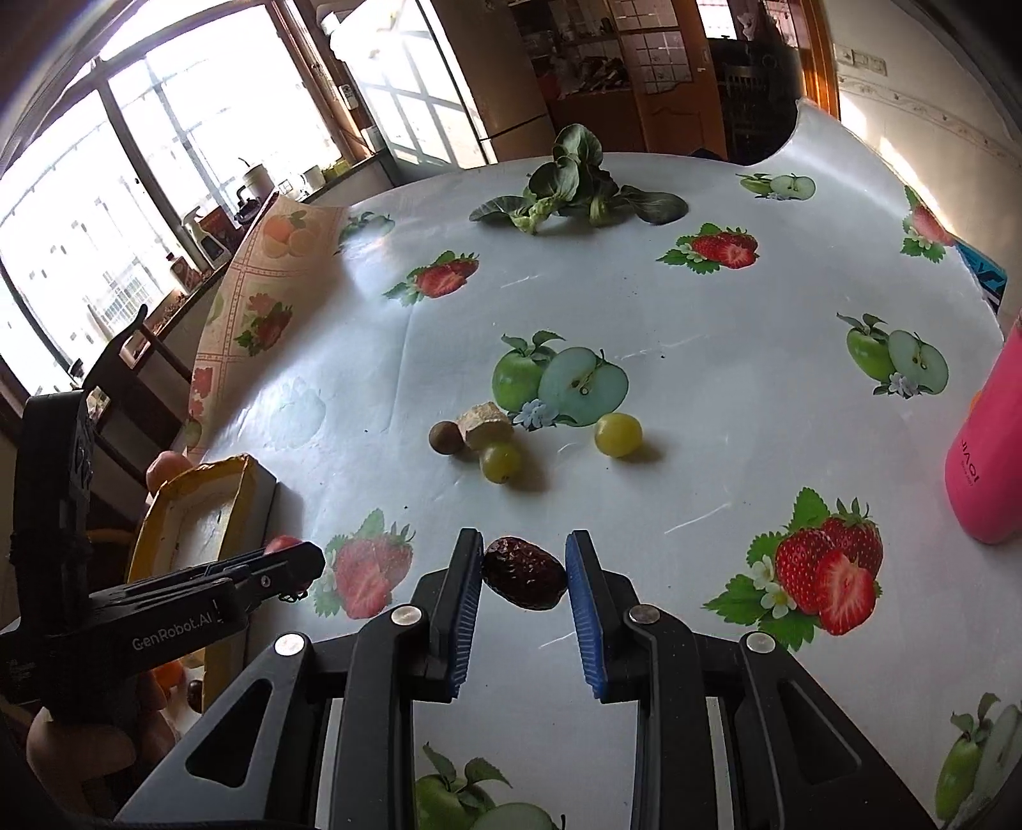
[request] width check, the yellow-green grape at pixel (619, 433) vs 0.01 m: is it wider
a: No
b: Yes
[reply] b
